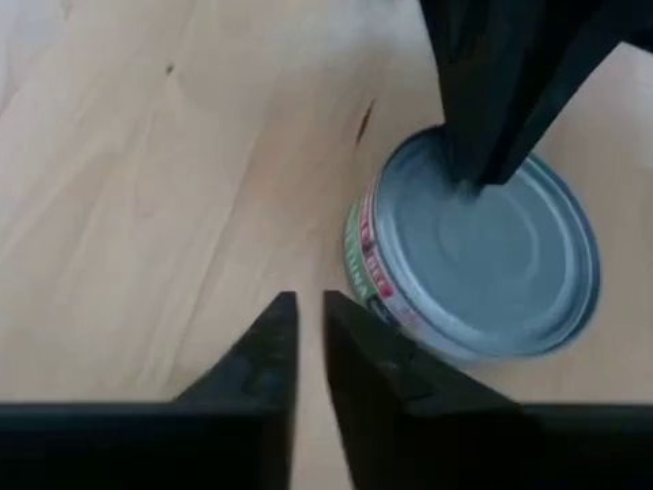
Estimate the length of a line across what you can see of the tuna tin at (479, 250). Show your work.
True span: about 8.5 cm
Edges: (372, 182), (588, 320)
Span in the image = sqrt((588 - 372)^2 + (320 - 182)^2) = 256 px
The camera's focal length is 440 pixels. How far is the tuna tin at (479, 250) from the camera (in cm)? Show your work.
Depth = focal length * true span / span in the image = 440 * 8.5 / 256 = 14.6 cm
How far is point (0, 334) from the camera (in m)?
0.141
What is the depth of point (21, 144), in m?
0.165
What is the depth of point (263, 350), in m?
0.074
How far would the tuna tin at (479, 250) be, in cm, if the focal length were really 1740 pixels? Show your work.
Depth = focal length * true span / span in the image = 1740 * 8.5 / 256 = 57.8 cm
